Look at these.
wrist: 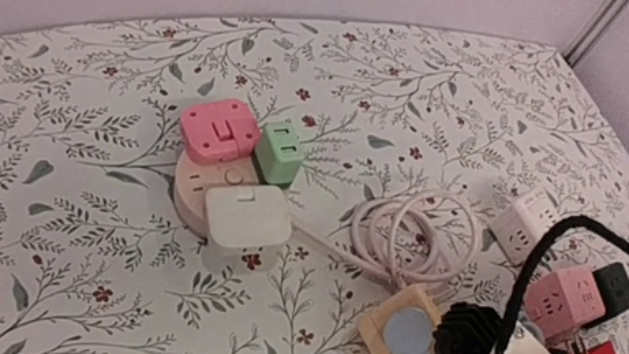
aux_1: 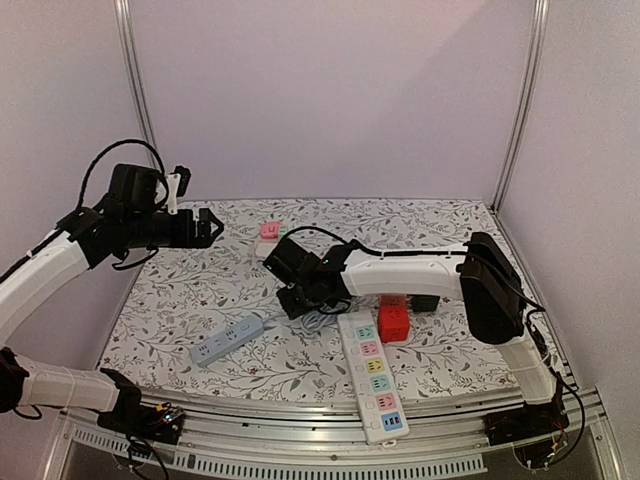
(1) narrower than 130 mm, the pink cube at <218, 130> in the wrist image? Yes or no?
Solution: Yes.
